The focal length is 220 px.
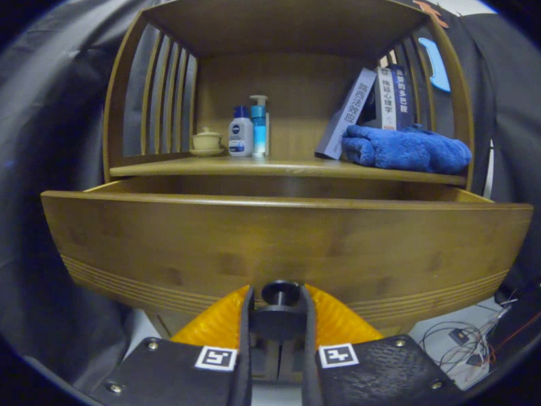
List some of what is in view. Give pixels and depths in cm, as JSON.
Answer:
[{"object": "countertop", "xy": [286, 168], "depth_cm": 24.5}, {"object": "small lidded cup", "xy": [207, 141], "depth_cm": 49.0}, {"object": "dark round knob", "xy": [280, 292], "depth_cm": 13.6}, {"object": "blue pump bottle", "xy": [259, 126], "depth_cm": 50.1}, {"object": "folded blue towel", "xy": [407, 148], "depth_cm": 22.9}]

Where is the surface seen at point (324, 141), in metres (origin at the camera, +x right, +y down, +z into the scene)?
(0.122, -0.160, 0.478)

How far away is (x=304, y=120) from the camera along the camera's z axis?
0.552 m

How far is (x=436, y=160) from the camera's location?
8.79 inches

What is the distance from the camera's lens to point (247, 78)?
53.0 cm

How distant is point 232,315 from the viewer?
102 mm

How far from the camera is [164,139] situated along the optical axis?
43.9 cm

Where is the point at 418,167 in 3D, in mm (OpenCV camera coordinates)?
(188, -53, 236)

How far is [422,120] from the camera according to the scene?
331 mm

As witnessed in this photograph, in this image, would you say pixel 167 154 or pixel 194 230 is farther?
pixel 167 154

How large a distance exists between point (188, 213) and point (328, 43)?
1.988 ft

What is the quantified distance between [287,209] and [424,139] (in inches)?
8.97

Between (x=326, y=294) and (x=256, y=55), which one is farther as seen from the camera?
(x=256, y=55)

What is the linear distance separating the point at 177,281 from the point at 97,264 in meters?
0.099

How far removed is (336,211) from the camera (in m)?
0.127

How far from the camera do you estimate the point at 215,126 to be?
57.2cm

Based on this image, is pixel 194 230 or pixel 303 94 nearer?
pixel 194 230

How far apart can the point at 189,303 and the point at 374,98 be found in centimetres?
51.2
